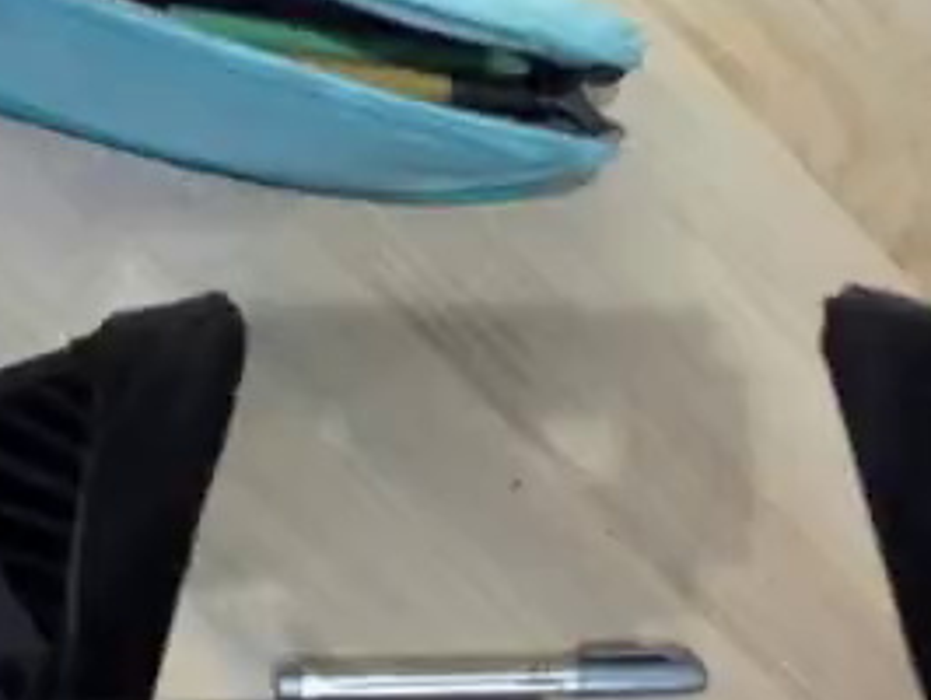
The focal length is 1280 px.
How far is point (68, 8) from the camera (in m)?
0.32
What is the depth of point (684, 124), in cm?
44.3
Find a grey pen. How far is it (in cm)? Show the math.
Position in the image: (621, 670)
Opposite edges: (274, 679), (704, 668)
Span in pixels = sqrt((704 - 274)^2 + (679 - 668)^2) = 430 px
Real span: about 14.2 cm
Distance from the camera = focal length * real span / span in pixels = 1280 * 14.2 / 430 = 42.3 cm
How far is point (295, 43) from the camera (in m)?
0.38
